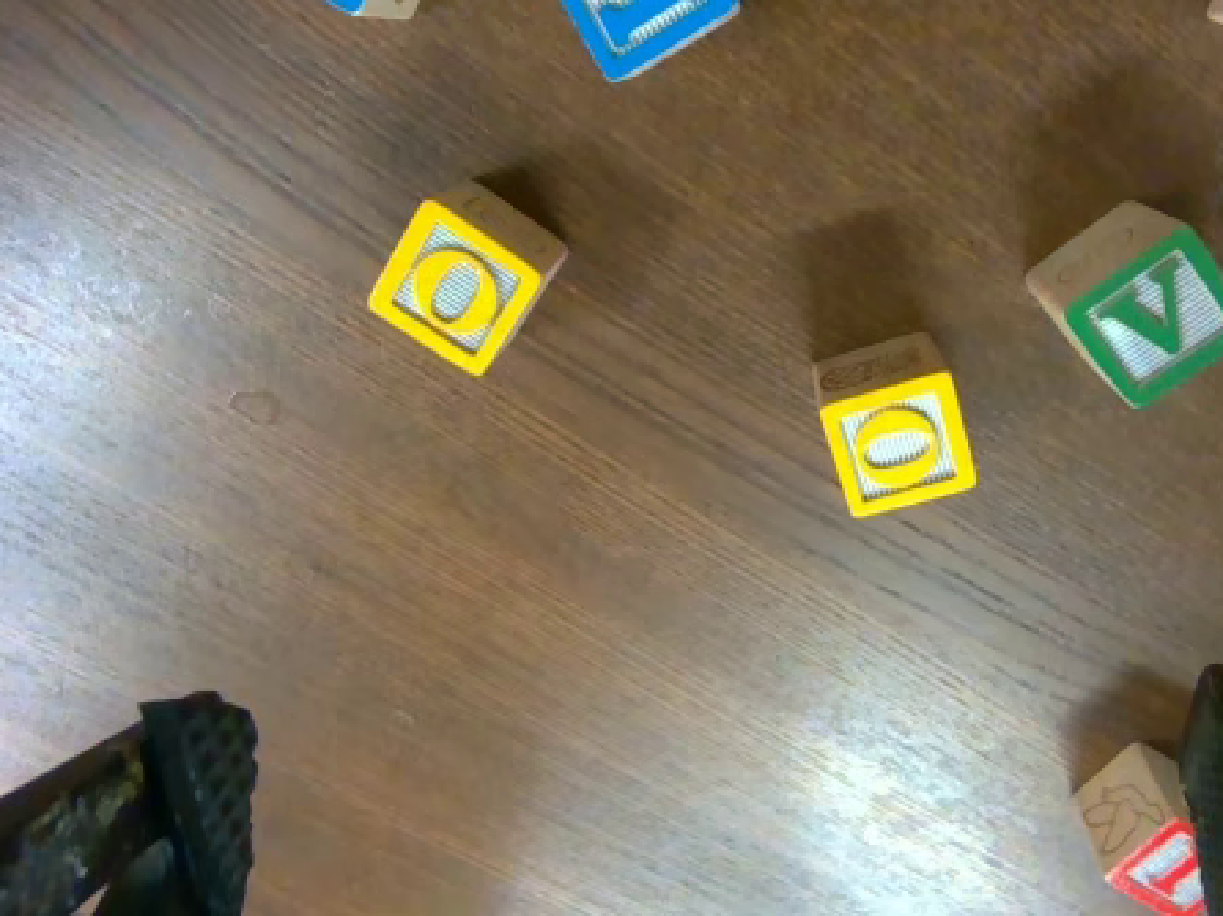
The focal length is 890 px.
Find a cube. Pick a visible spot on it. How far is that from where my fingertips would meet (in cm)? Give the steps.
Where the fingertips would meet: at (679, 738), depth ≈ 9.5 cm
Cube: at (887, 390), depth ≈ 19.9 cm
Ahead = object depth - fingertip depth = 19.9 - 9.5 = 10.4 cm
Right of the fingertips ≈ 4.5 cm
Down from the fingertips ≈ -4.1 cm
Distance = sqrt(ahead^2 + right^2 + down^2) = sqrt(10.4^2 + 4.5^2 + (-4.1)^2) = 12.1 cm
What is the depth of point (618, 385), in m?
0.236
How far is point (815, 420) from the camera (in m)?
0.235
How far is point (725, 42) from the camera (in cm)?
20.1
